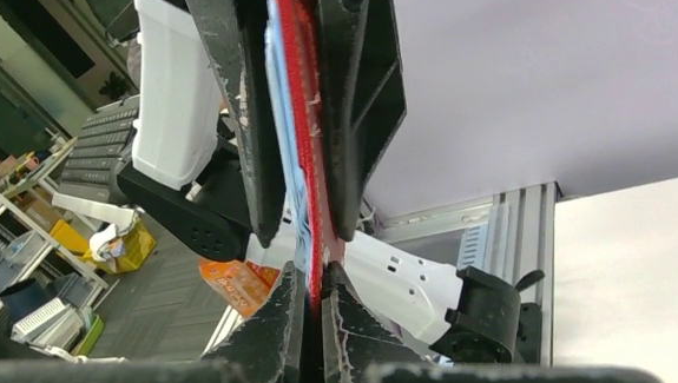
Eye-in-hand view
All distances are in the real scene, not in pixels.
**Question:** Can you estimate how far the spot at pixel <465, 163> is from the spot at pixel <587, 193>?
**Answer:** 17.4 cm

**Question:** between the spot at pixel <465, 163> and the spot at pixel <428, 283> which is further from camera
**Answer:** the spot at pixel <465, 163>

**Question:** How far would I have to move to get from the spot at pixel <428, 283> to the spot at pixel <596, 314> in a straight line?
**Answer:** 22.2 cm

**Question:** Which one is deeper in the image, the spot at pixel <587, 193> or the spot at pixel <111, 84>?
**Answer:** the spot at pixel <111, 84>

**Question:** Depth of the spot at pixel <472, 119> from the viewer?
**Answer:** 70.4 cm

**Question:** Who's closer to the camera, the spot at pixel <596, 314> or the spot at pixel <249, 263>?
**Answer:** the spot at pixel <596, 314>

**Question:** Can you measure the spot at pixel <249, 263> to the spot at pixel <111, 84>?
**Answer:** 472.8 cm

